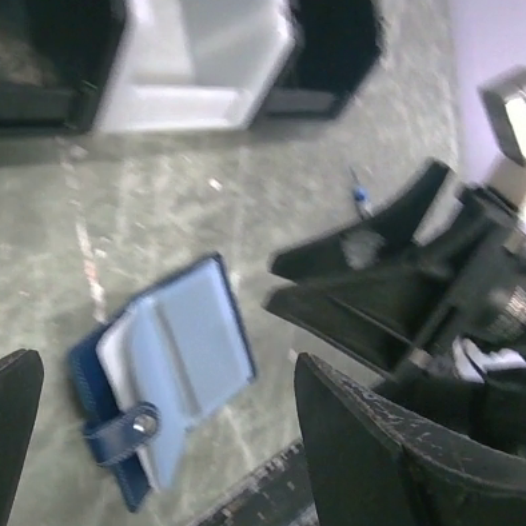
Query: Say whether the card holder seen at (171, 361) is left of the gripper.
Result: Yes.
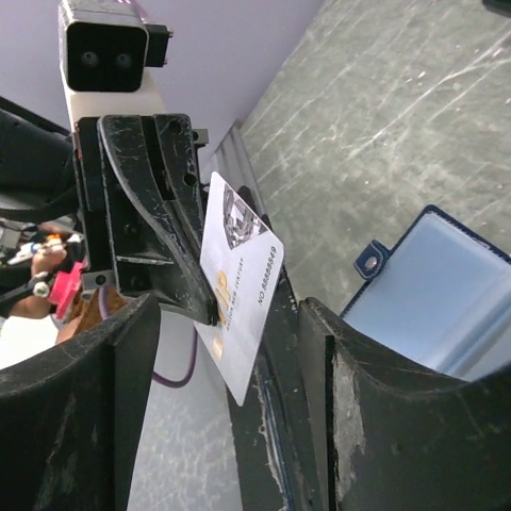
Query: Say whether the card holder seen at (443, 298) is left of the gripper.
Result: No.
